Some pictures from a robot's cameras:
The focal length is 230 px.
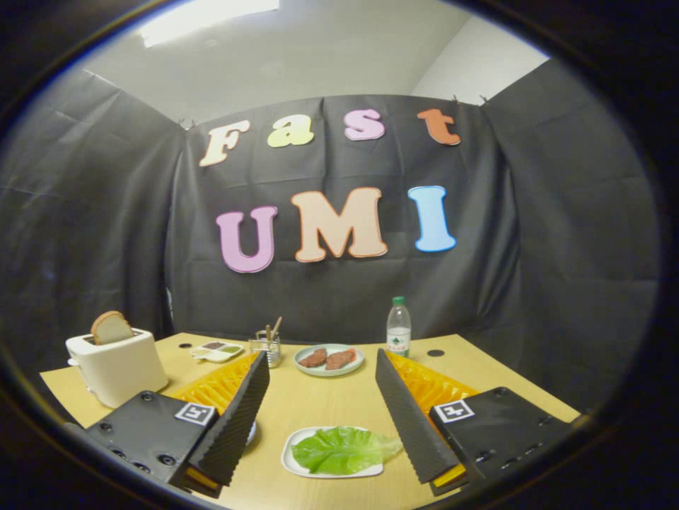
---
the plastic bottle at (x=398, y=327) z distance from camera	542 mm.
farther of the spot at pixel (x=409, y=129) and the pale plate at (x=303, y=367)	The spot at pixel (x=409, y=129).
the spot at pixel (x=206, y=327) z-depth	918 mm.
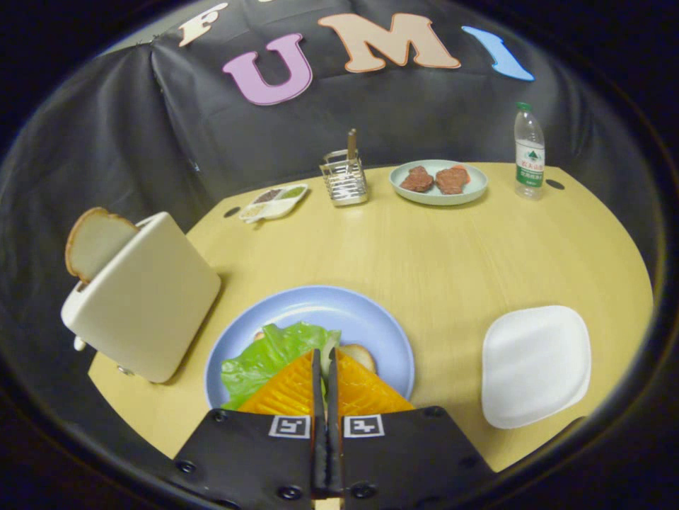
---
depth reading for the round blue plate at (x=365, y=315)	226 mm.
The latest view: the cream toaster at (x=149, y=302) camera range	200 mm.
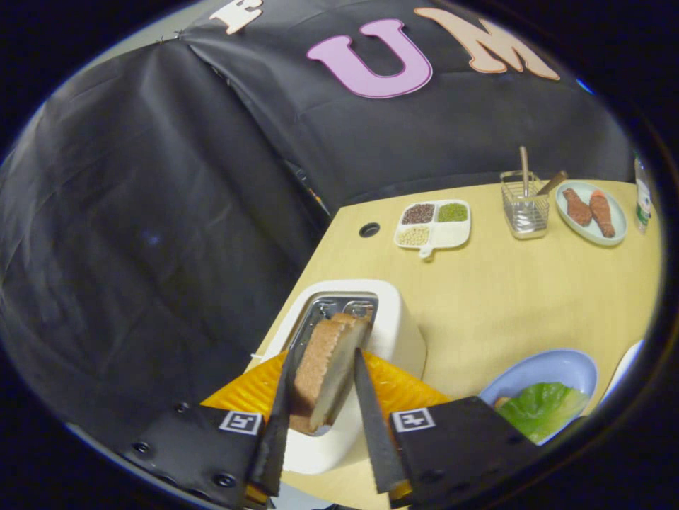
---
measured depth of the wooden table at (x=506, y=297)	280 mm.
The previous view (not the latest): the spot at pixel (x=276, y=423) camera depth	57 mm.
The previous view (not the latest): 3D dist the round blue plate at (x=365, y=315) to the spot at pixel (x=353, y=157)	328 mm.
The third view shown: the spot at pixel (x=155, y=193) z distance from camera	397 mm.
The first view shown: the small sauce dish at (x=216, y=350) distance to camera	640 mm.
